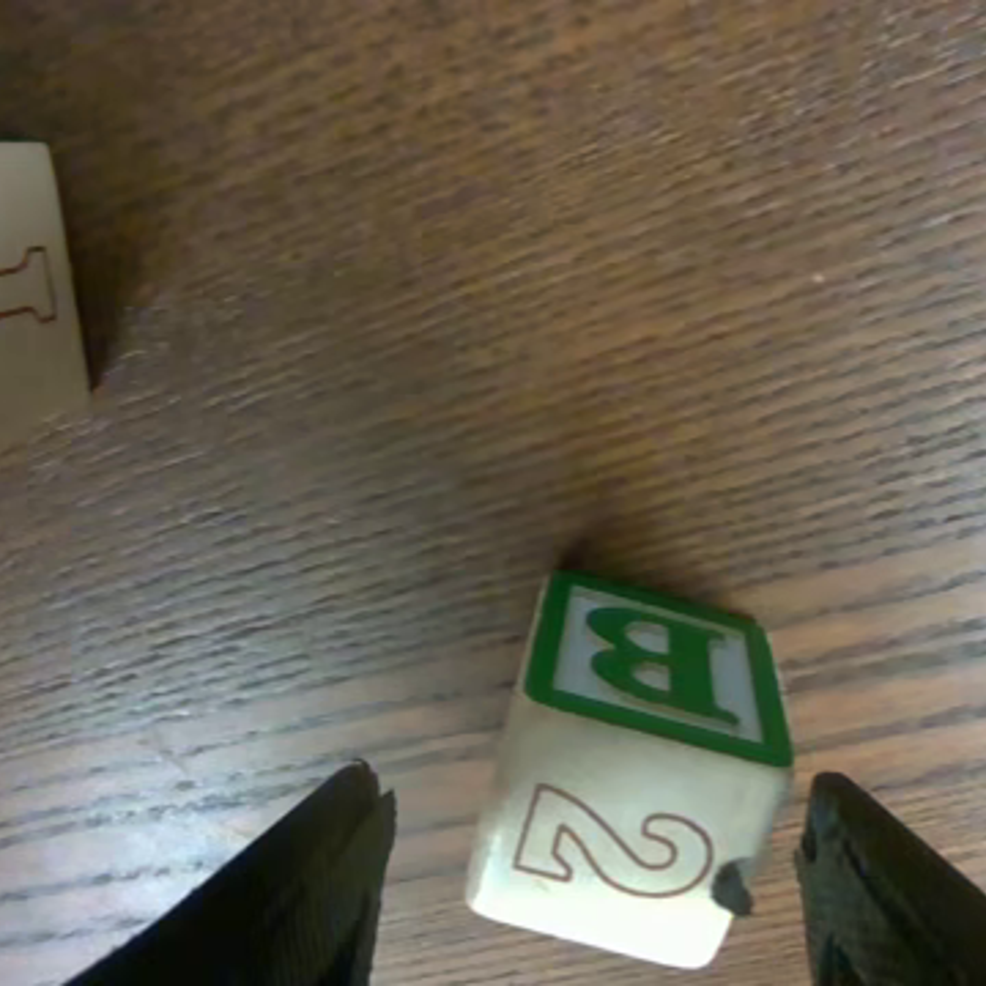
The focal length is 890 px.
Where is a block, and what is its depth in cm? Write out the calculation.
Position in the image: (642, 779)
Edge pixels: (502, 737), (777, 811)
Apparent size = √((777 − 502)² + (811 − 737)²) = 285 px
True size ≈ 2.9 cm
Distance = focal length × true size ÷ apparent size = 890 × 2.9 ÷ 285 = 9.1 cm
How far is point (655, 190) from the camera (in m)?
0.10
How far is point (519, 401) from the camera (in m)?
0.11
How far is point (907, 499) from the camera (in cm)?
10.9
